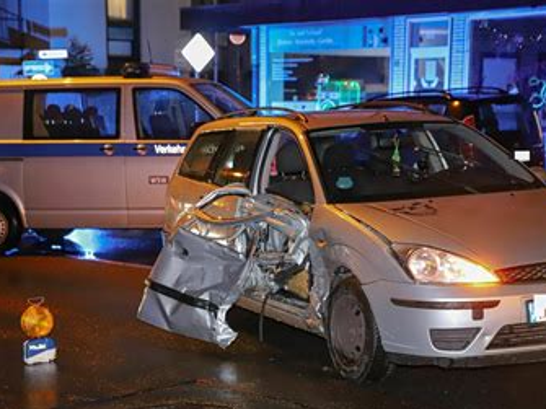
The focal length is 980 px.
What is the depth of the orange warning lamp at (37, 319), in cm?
690.2
